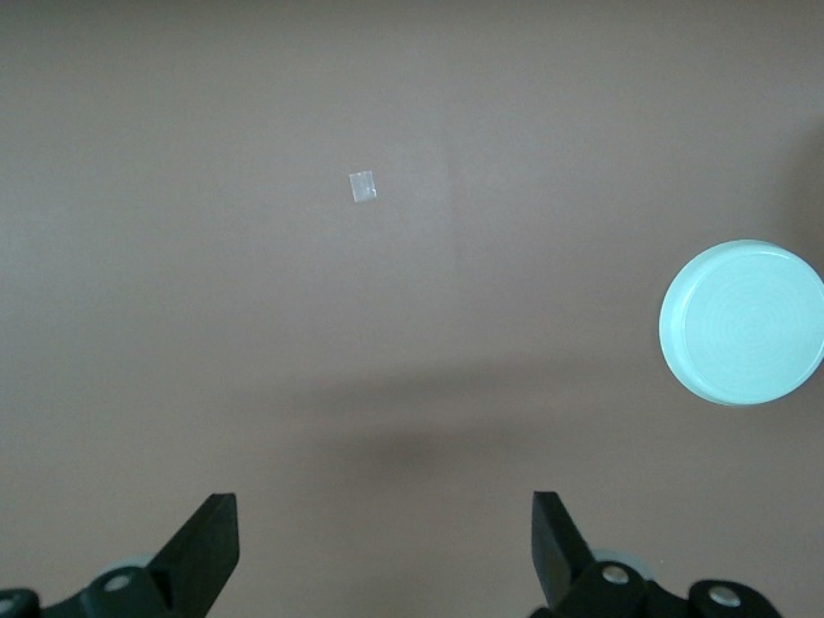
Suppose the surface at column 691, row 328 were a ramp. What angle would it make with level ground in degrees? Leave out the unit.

3

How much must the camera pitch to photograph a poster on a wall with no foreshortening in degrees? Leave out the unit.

85

